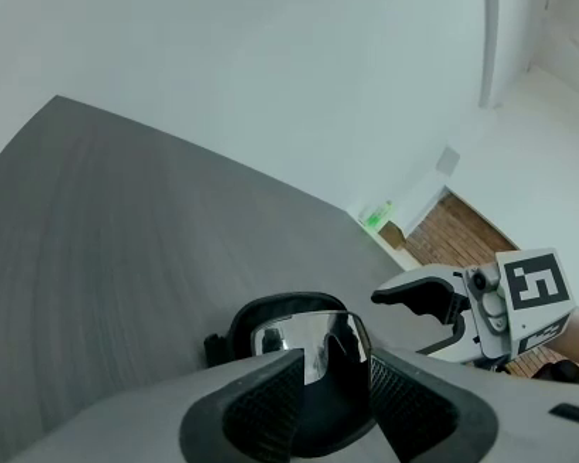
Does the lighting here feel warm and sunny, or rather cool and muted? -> Cool and muted
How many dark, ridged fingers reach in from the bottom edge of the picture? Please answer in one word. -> Two
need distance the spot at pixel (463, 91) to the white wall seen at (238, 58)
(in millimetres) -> 1337
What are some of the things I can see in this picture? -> Grey table, black dish-like object, grippers, white wall, wooden floor
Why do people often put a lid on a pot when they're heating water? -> A lid keeps the heat in, so the water boils sooner.
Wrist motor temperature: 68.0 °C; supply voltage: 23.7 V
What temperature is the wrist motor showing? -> 68.0 °C
